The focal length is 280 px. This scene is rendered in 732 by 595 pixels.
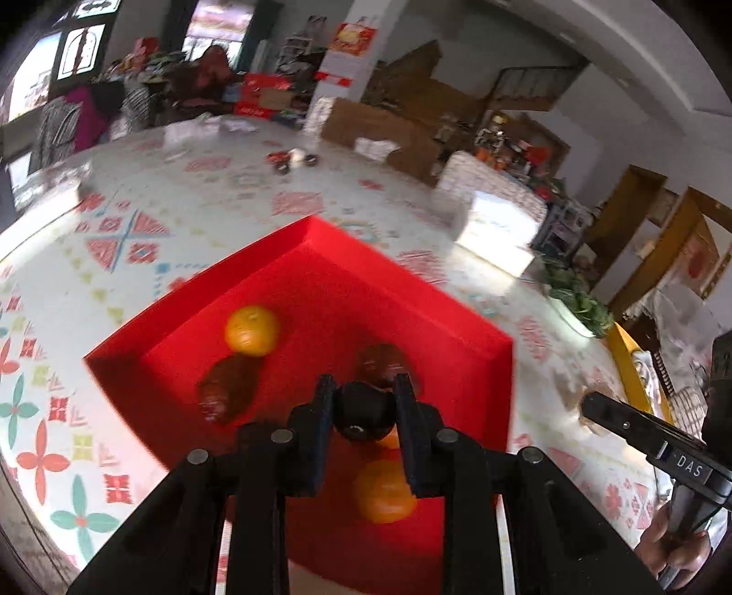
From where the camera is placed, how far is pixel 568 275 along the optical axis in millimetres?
448

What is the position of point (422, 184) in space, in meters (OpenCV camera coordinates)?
(0.145, -0.315, 0.656)

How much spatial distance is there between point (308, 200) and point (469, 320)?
26.1cm

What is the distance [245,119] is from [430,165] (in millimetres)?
607

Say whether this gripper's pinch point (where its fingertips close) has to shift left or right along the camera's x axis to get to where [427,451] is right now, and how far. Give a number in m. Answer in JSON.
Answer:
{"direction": "right", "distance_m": 0.018}

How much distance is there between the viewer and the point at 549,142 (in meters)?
3.19

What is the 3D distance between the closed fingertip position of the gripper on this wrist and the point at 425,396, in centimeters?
8.8

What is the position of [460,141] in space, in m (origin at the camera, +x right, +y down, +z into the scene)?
(1.119, -1.948, 2.723)

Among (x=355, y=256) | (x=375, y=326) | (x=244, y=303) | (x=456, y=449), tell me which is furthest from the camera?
(x=355, y=256)

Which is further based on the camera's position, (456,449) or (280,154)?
(280,154)

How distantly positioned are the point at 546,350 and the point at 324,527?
347mm

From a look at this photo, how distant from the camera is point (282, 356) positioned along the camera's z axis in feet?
0.59

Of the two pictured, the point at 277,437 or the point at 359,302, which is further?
the point at 359,302

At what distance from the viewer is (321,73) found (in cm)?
186.1

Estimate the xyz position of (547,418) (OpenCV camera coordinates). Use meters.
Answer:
(0.190, 0.114, 0.232)

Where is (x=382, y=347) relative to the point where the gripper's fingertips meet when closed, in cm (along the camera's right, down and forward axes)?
(1.2, -1.0, 5.2)

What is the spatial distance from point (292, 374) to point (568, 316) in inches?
18.92

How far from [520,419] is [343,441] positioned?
17.3cm

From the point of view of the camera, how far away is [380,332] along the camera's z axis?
229mm

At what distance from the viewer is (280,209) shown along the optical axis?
318mm

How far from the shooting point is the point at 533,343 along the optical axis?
321mm

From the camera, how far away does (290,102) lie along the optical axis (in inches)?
79.77

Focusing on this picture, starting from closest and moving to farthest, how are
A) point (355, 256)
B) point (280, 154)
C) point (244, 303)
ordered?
point (244, 303)
point (355, 256)
point (280, 154)

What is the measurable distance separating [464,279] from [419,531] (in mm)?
310

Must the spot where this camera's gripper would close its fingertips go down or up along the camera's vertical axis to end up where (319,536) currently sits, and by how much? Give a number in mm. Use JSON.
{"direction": "down", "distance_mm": 82}

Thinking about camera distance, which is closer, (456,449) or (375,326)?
(456,449)

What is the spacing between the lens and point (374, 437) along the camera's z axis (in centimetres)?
10.3
